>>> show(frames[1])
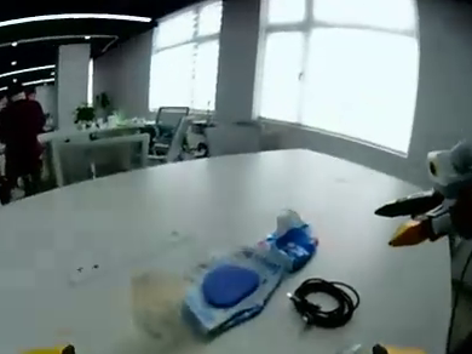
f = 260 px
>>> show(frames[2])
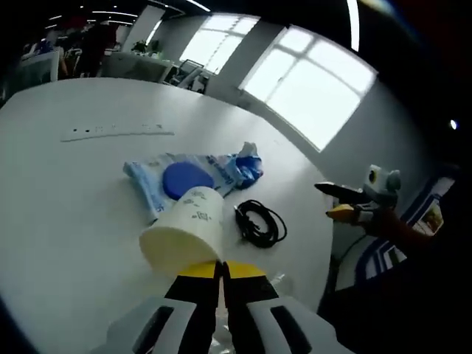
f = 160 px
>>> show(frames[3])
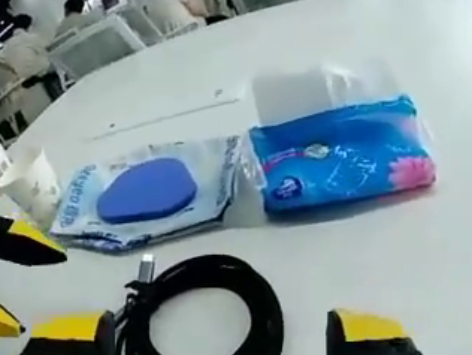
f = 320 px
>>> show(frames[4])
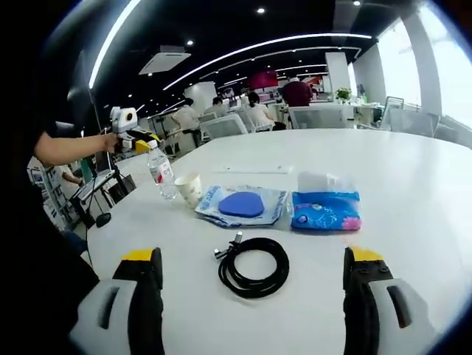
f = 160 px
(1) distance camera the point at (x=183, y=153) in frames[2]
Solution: Roughly 0.34 metres.
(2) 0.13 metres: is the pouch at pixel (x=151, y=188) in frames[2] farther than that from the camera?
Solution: yep
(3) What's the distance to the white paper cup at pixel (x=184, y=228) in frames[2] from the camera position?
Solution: Close to 0.09 metres.
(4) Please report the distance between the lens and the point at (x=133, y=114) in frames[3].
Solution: Estimated at 0.54 metres.
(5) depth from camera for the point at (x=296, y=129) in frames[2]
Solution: The point at (x=296, y=129) in frames[2] sits about 2.02 metres away.
